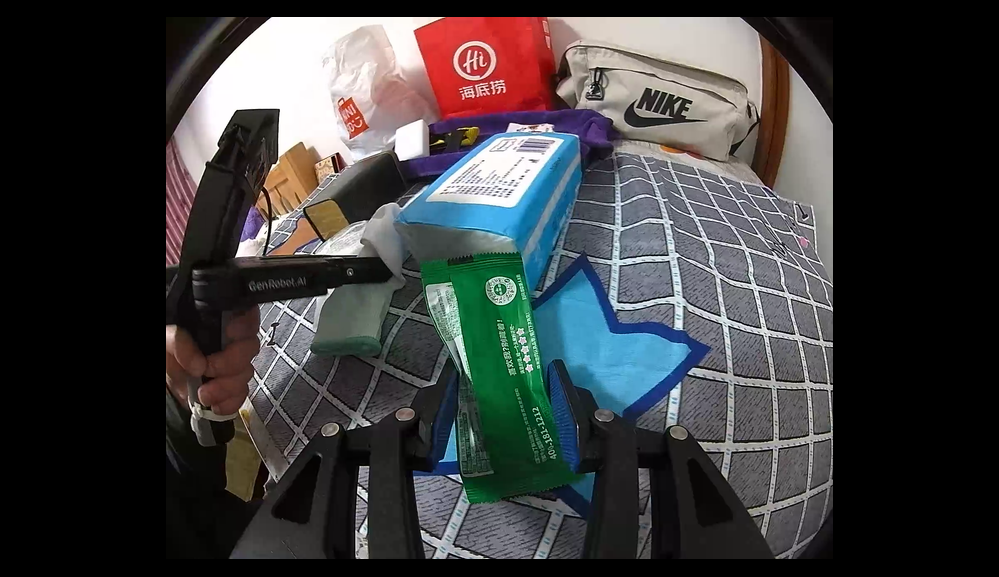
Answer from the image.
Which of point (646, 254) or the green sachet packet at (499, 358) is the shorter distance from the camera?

the green sachet packet at (499, 358)

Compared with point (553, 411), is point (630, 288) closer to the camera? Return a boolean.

false

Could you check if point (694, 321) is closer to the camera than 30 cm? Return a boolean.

true

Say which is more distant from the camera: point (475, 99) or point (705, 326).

point (475, 99)

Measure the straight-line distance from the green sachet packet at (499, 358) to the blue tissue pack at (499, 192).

~9.3 cm

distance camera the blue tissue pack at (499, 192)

~14.0 cm

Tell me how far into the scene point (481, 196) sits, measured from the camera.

~14.1 cm

